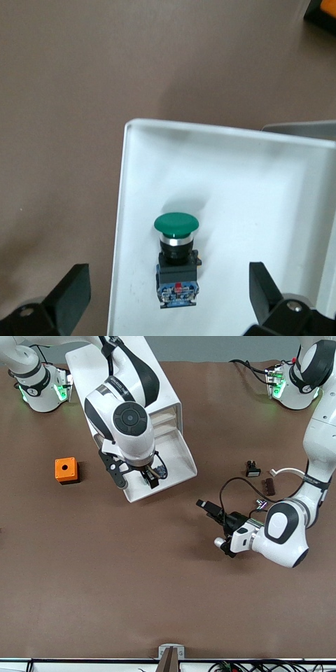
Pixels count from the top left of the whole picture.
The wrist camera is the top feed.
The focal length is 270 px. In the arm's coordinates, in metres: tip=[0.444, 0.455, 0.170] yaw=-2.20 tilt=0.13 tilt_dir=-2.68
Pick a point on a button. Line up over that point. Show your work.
Button: at (176, 260)
Where the gripper would land: (164, 226)
Gap right in the picture ≈ 0.010 m
Gap up in the picture ≈ -0.030 m
Picture right, in the arm's axes = (cos(yaw), sin(yaw)) = (cos(-2.20), sin(-2.20)) = (-0.589, -0.808)
Picture up, in the arm's axes = (-sin(yaw), cos(yaw)) = (0.808, -0.589)
Move = gap right × picture right + gap up × picture up = 0.010 × (-0.589, -0.808) + (-0.030) × (0.808, -0.589) = (-0.030, 0.010) m
Goal = tip + move = (0.444, 0.455) + (-0.030, 0.010) = (0.414, 0.465) m
Length of the move = √((-0.030)² + 0.010²) = 0.032 m
Lined up already (within 0.02 m)? 0.032 ≥ 0.02, so no
